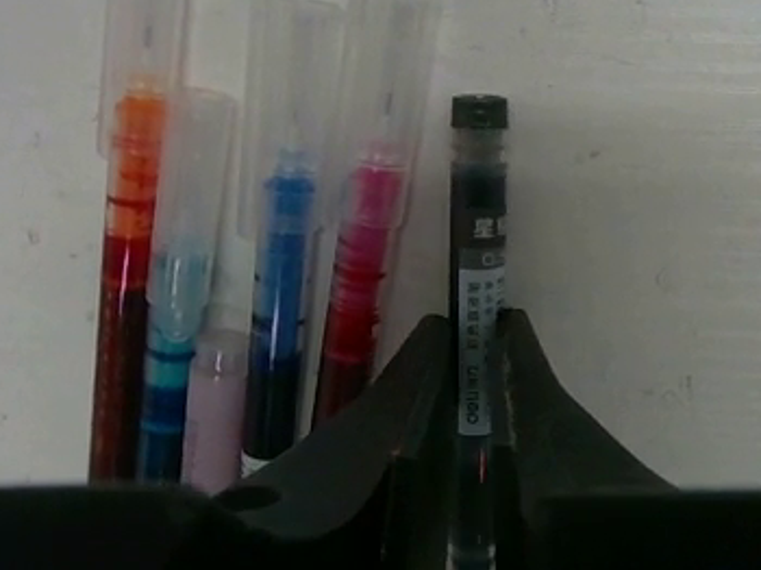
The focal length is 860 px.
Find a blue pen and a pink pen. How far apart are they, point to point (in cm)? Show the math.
Blue pen: pixel (203, 114), depth ≈ 15.7 cm
Pink pen: pixel (390, 18), depth ≈ 14.6 cm
Gap across the image ≈ 3.9 cm
Depth gap = 15.7 - 14.6 = 1.1 cm
Total distance = sqrt(gap across the image^2 + depth gap^2) = sqrt(3.9^2 + 1.1^2) = 4.1 cm
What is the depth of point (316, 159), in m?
0.154
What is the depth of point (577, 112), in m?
0.143
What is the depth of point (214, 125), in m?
0.157
